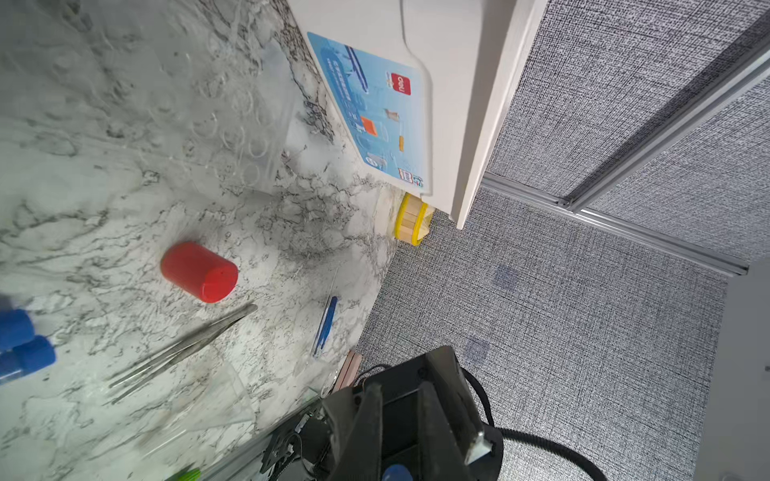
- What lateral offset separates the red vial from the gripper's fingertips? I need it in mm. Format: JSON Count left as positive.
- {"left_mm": 131}
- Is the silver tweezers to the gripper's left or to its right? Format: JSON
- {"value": "left"}
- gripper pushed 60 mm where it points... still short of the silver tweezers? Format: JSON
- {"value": true}
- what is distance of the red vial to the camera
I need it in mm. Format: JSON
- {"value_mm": 176}
